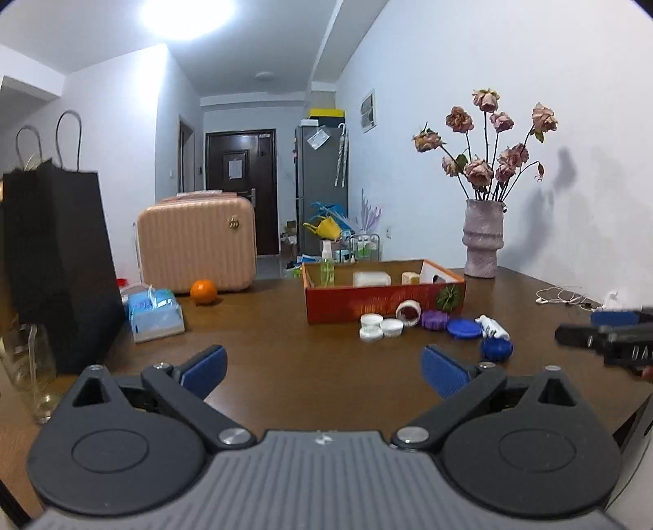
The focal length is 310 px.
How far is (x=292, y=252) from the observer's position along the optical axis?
411.5 cm

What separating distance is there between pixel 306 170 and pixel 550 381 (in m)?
3.292

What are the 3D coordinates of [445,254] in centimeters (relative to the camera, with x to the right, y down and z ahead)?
(60.7, -9.2, 145.1)

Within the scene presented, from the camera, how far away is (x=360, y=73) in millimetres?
2444

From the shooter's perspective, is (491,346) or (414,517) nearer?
(414,517)

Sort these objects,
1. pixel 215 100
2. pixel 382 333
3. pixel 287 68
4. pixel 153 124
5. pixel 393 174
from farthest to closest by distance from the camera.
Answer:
pixel 215 100 > pixel 287 68 > pixel 153 124 > pixel 393 174 > pixel 382 333

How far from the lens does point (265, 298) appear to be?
70.8 cm

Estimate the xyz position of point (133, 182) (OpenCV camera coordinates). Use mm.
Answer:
(-1831, -864, 2402)

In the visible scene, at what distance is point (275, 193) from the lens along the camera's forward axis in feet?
15.798

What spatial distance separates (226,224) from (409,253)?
1.418 m

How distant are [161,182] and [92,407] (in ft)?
10.473

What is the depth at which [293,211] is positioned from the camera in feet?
16.082

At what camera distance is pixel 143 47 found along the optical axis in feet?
6.693

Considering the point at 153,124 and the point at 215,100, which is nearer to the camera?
the point at 153,124

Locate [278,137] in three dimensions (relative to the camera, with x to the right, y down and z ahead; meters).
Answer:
(-0.752, -2.210, 4.586)

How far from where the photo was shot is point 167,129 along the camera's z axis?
2709mm

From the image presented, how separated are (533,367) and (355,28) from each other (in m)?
2.865

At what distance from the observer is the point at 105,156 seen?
226.3 centimetres

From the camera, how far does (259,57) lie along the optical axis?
9.370ft

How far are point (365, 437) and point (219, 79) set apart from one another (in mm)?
4472

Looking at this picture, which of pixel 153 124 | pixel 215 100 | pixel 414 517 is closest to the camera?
pixel 414 517

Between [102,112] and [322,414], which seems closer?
[322,414]

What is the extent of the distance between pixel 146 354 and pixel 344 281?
0.495 m
